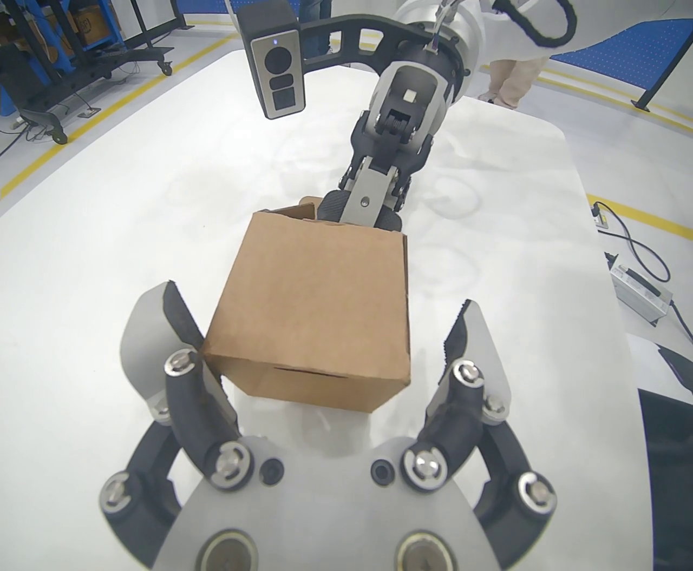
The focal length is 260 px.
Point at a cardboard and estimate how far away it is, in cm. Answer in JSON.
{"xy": [311, 318], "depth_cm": 10.8}
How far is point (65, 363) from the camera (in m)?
0.166
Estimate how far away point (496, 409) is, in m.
0.077
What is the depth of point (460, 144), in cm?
33.8
